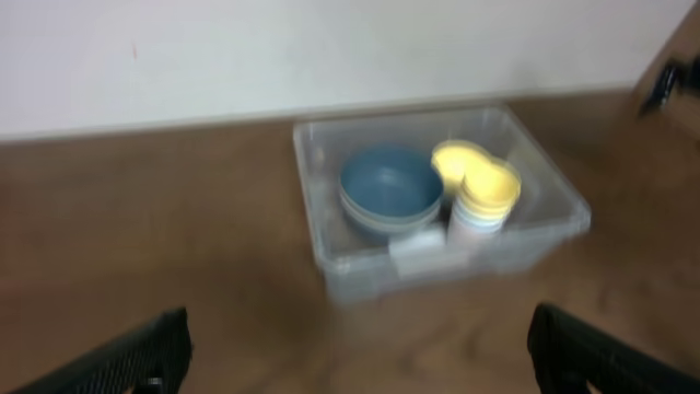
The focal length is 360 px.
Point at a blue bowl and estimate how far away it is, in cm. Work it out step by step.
Location: (389, 178)
Edge pixels: (341, 183), (442, 183)
Apparent size = 442 - 341 = 101 px
True size ≈ 16.1 cm
Depth = focal length * true size / apparent size = 360 * 16.1 / 101 = 57.4 cm
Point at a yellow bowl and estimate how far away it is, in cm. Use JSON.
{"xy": [461, 157], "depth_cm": 64.6}
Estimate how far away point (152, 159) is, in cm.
70.4
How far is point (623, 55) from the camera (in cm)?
89.0
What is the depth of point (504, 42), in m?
0.786
